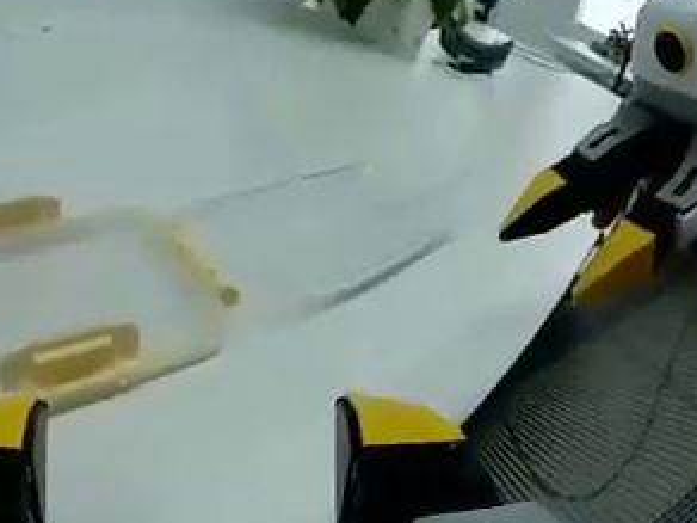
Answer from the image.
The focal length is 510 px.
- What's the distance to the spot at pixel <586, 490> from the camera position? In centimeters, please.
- The depth of the spot at pixel <586, 490> is 20.2cm.
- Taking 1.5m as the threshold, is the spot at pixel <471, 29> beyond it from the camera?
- No.
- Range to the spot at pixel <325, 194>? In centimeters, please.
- Relative to the camera, the spot at pixel <325, 194> sits at a depth of 38.4cm.
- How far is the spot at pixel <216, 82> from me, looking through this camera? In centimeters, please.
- In camera coordinates, the spot at pixel <216, 82> has a depth of 49.7cm.
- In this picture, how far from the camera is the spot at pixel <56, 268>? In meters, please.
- Measured from the camera, the spot at pixel <56, 268> is 0.231m away.
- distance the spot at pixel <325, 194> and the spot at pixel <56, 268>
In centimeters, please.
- The segment joining the spot at pixel <325, 194> and the spot at pixel <56, 268> has a length of 21.1cm.
